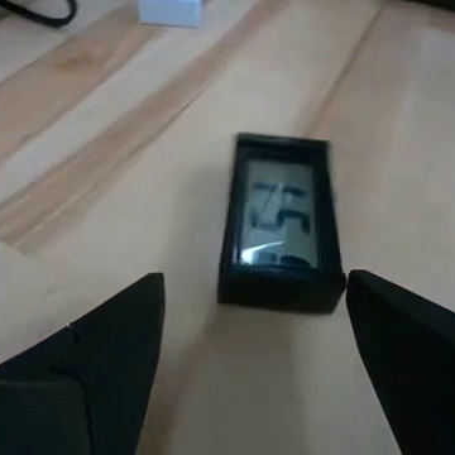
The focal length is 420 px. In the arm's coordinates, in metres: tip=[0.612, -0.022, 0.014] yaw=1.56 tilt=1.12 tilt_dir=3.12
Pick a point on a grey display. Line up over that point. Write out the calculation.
Grey display: pixel (282, 240)
Where the gripper would land: (265, 309)
Offset right in the image ≈ 0.005 m
Offset up in the image ≈ 0.017 m
Image right, in the arm's axes = (cos(yaw), sin(yaw)) = (cos(1.56), sin(1.56)) = (0.011, 1.000)
Image up, in the arm's axes = (-sin(yaw), cos(yaw)) = (-1.000, 0.011)
Move = offset right * image right + offset up * image up = 0.005 * (0.011, 1.000) + 0.017 * (-1.000, 0.011) = (-0.017, 0.005) m
Target = tip + move = (0.612, -0.022) + (-0.017, 0.005) = (0.595, -0.017) m
Length of the move = sqrt((-0.017)^2 + 0.005^2) = 0.018 m
Lined up already (within 0.02 m)? 0.018 < 0.02, so yes
